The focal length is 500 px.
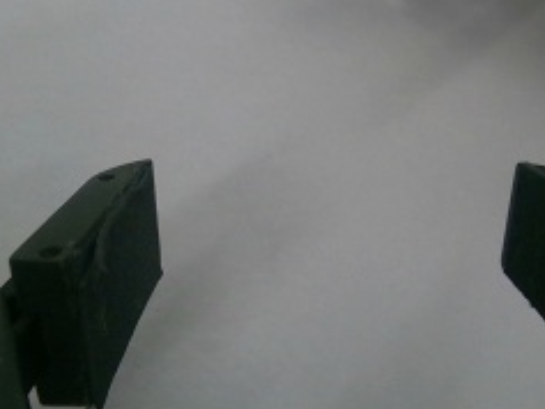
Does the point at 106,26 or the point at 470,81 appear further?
the point at 470,81

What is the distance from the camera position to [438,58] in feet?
0.747

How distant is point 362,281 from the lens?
164 millimetres

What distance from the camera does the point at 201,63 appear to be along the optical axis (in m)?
0.178

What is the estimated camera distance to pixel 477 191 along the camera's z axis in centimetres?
20.0

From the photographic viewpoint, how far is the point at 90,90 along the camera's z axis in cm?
15.7

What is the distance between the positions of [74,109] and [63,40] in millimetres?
27

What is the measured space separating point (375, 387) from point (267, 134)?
0.292 feet

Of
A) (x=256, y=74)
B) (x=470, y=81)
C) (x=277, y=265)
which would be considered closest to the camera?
(x=277, y=265)

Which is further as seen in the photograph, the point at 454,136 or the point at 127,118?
the point at 454,136

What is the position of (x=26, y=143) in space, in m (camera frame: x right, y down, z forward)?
(-0.070, -0.018, 0.143)

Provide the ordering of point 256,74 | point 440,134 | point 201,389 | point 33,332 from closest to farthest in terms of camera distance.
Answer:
1. point 33,332
2. point 201,389
3. point 256,74
4. point 440,134

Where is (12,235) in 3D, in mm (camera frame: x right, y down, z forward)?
(-68, 8, 132)

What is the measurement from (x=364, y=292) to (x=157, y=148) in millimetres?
81

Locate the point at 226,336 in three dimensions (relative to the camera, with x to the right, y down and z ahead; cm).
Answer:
(-1.3, 3.7, 14.1)

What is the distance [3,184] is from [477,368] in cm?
15.6

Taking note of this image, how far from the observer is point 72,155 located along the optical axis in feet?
0.481

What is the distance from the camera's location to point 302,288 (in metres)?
0.155

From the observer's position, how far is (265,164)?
6.67 inches

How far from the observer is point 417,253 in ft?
0.580

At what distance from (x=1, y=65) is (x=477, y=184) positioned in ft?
0.581

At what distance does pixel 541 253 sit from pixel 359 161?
0.096 m

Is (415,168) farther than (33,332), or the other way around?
(415,168)
